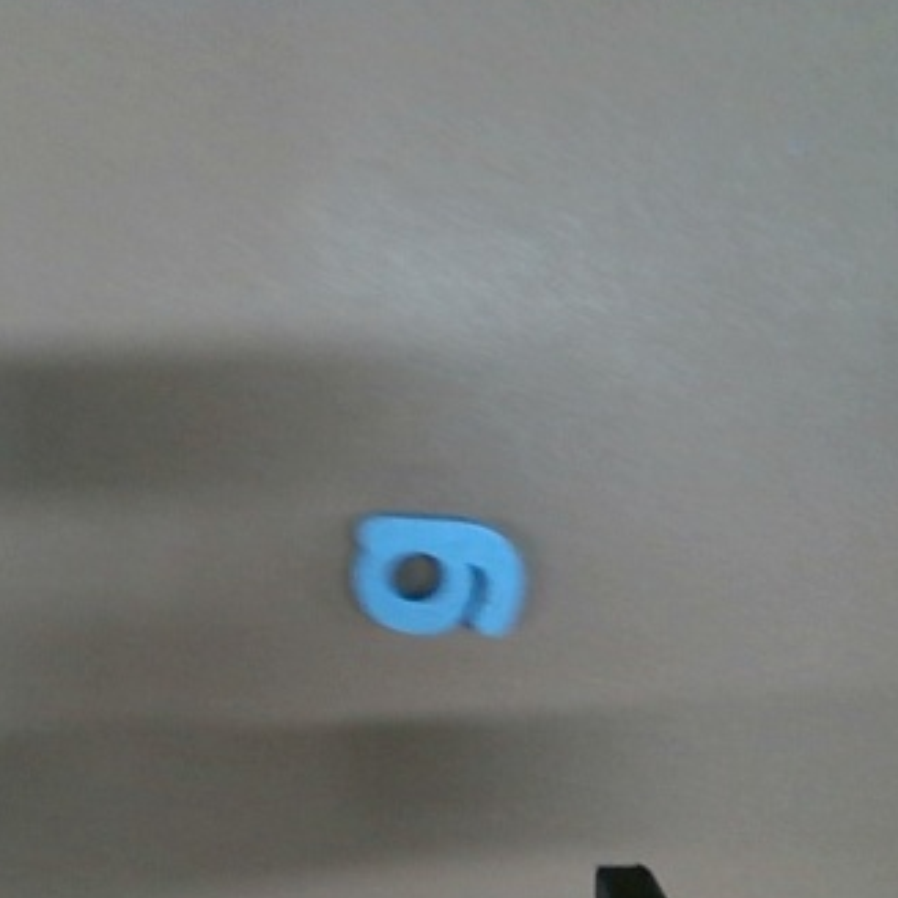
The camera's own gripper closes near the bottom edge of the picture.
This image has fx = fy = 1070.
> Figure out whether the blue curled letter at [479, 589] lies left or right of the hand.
Right
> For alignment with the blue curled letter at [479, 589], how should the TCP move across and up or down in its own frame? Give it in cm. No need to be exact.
4 cm to the right, then 3 cm up
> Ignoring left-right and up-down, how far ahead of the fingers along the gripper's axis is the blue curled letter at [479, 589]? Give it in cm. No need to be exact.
7 cm
